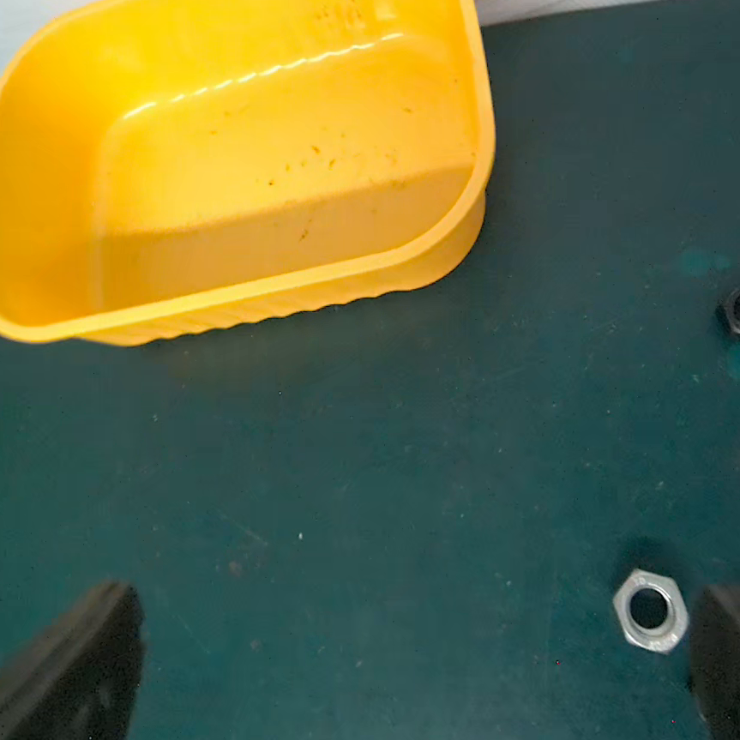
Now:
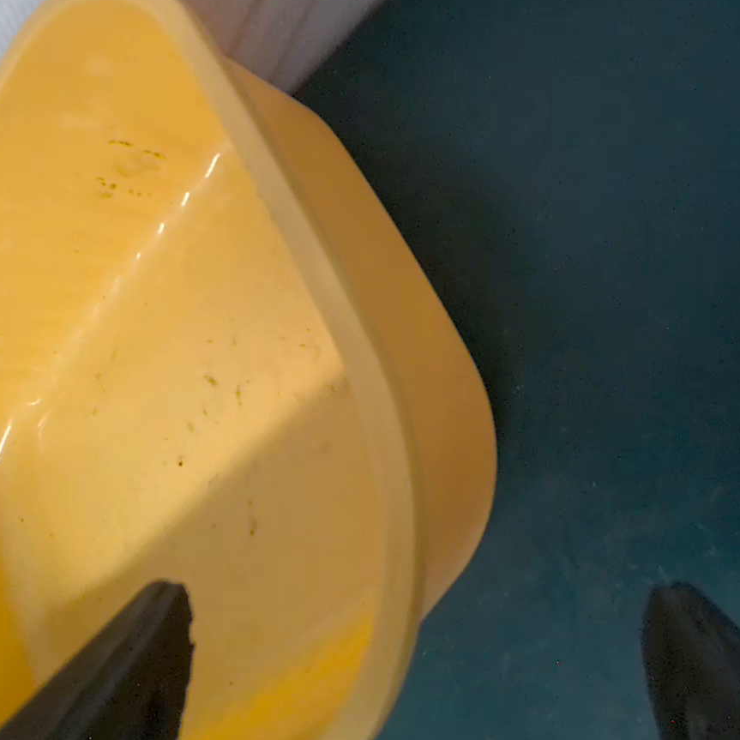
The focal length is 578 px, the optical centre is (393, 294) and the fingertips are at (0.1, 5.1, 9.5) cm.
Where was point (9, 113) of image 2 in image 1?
out of view
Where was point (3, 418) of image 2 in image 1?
[142, 102]
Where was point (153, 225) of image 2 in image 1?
[323, 50]
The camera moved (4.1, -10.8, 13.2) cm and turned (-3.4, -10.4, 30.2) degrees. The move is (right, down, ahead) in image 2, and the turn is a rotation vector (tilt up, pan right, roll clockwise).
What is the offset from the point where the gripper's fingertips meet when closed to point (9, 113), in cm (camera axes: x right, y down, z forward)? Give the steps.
Same point in image 1: out of view, so can't triangulate
Estimated depth ≈ 15.0 cm
Right of the camera ≈ -10.0 cm
Down from the camera ≈ -4.4 cm
Offset = (right, down, depth) − fingertips = (-10.0, -4.4, 15.0) − (0.1, 5.1, 9.5) = (-10.1, -9.5, 5.5) cm
If I closed now, would that point be between the fingertips? no
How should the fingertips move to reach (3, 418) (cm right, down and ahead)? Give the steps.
Same point in image 1: (142, 102)
Lens distortion: small, but non-square pixels can throw off triangulation
Estimated depth ≈ 24.8 cm
Right of the camera ≈ -16.9 cm
Down from the camera ≈ 5.0 cm
Offset = (right, down, depth) − fingertips = (-16.9, 5.0, 24.8) − (0.1, 5.1, 9.5) = (-17.0, -0.1, 15.3) cm
If I closed now, would that point be between the fingertips? no
